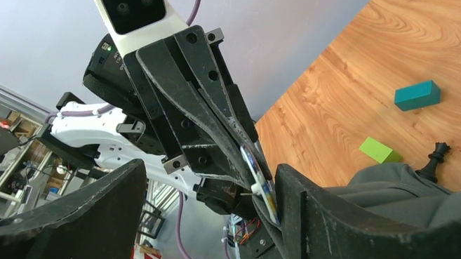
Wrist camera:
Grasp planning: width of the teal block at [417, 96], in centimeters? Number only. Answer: 3.2
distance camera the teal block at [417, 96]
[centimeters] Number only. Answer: 41.4
